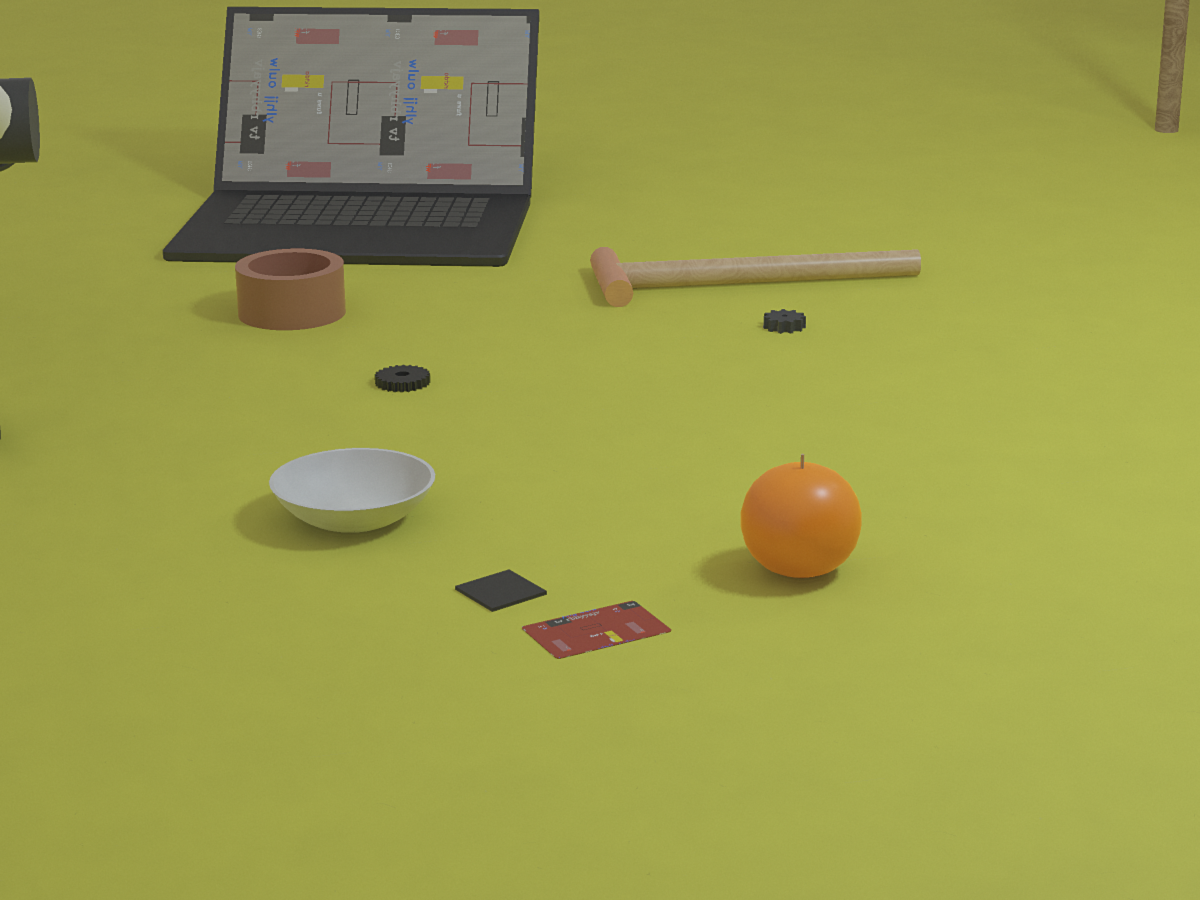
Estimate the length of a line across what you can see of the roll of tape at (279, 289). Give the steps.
Real span: about 9.7 cm
Edges: (237, 292), (344, 286)
Span in pixels = sqrt((344 - 237)^2 + (292 - 286)^2) = 107 px
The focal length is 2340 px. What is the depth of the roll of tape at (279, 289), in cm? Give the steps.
Depth = focal length * real span / span in pixels = 2340 * 9.7 / 107 = 212.1 cm
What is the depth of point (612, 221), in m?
2.460
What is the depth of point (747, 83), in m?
3.068
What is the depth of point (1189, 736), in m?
1.405
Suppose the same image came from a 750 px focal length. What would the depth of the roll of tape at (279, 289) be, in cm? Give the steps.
Depth = focal length * real span / span in pixels = 750 * 9.7 / 107 = 68.0 cm
